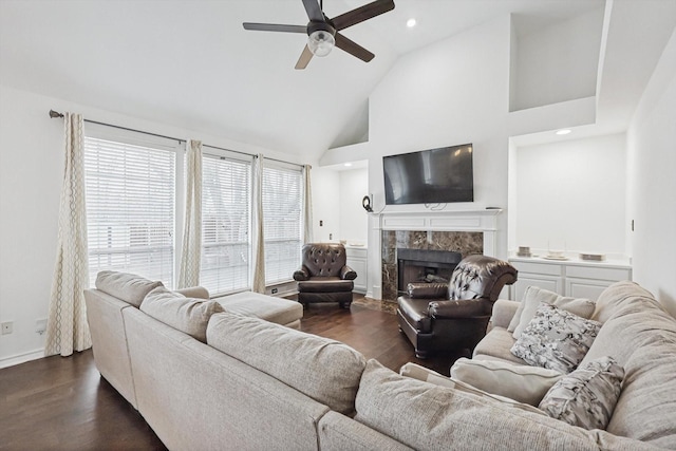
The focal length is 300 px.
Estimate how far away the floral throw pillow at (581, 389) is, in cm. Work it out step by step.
Edges: (603, 356), (575, 426)
True span ≈ 23.3 cm
Span in the image = √((603 - 575)² + (426 - 356)²) = 75 px
Depth = focal length × true span / span in the image = 300 × 23.3 / 75 = 93.2 cm
